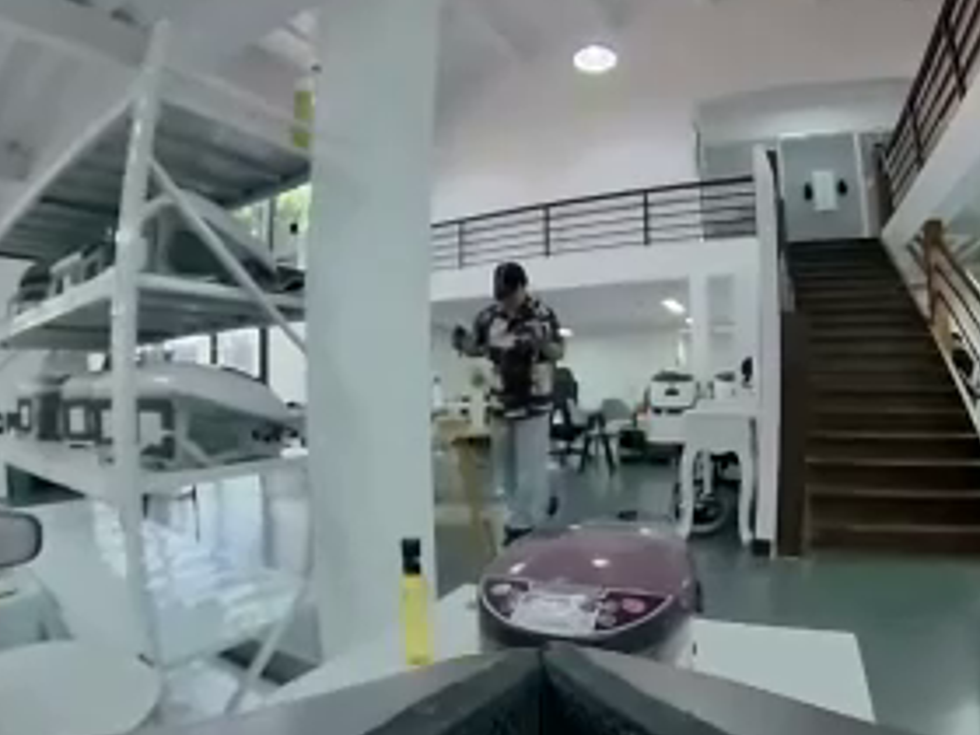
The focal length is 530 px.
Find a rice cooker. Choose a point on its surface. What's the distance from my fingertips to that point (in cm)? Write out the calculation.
Where the fingertips would meet: pixel (512, 643), depth ~ 10.7 cm
Rice cooker: pixel (582, 586), depth ~ 55.7 cm
Ahead = object depth - fingertip depth = 55.7 - 10.7 = 45.0 cm
Right of the fingertips ~ 4.8 cm
Down from the fingertips ~ 15.6 cm
Straight-line distance = sqrt(ahead**2 + right**2 + down**2) = sqrt(45.0**2 + 4.8**2 + 15.6**2) = 47.9 cm
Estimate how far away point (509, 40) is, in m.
6.99
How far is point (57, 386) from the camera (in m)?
1.50
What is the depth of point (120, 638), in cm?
103.0
